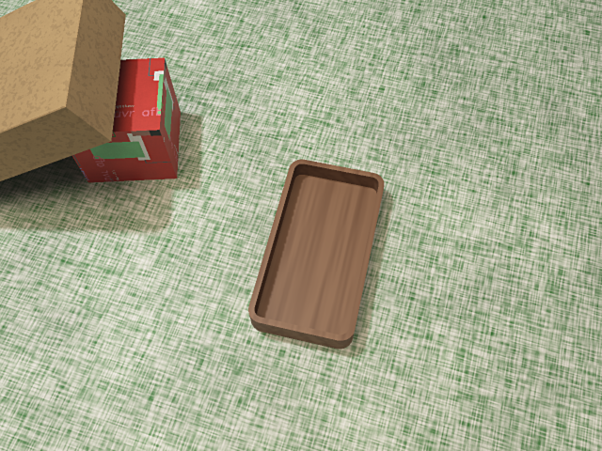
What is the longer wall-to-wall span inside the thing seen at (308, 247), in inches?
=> 4
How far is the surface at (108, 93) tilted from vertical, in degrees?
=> 25
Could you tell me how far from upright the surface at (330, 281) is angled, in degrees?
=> 90
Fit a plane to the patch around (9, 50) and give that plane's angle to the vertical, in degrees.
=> 65
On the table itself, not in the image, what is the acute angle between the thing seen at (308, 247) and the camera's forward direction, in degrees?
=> 15
